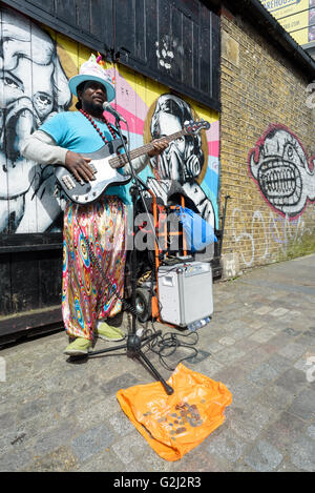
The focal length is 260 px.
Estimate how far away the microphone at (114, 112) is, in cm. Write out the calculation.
Edges: (105, 101), (125, 123)
Actual size across the line of sight ≈ 19.8 cm
Apparent size = √((125 - 105)² + (123 - 101)²) = 30 px
Distance from the camera = focal length · actual size / apparent size = 260 · 19.8 / 30 = 171.6 cm
